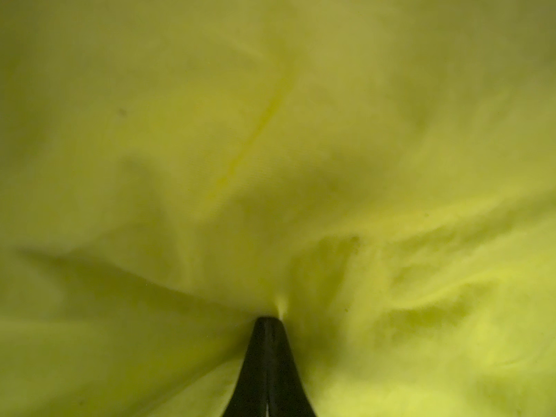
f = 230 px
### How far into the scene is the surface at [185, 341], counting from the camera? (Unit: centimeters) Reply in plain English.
Looks like 8.8 centimeters.

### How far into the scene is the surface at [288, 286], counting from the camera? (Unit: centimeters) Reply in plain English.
Looks like 9.4 centimeters.

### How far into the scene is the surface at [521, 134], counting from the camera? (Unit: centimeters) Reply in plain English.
Looks like 9.4 centimeters.

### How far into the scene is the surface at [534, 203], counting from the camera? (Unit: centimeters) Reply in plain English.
Looks like 9.4 centimeters.

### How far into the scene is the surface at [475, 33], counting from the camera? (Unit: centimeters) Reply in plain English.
Looks like 9.2 centimeters.

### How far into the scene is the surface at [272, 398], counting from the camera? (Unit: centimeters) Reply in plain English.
Looks like 6.4 centimeters.

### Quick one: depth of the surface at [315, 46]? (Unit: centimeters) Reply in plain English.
Approximately 8.3 centimeters.

